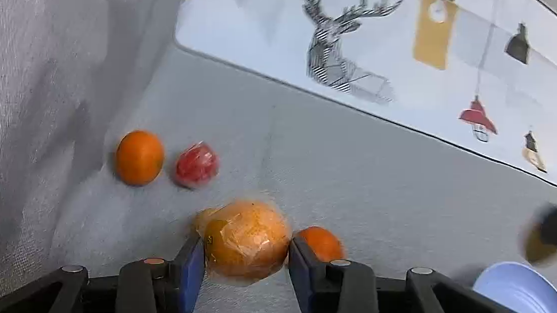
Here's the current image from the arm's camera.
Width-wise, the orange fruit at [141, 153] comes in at 34 mm.
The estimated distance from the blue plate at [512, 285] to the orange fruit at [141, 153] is 344 mm.
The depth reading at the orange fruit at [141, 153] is 244 mm.
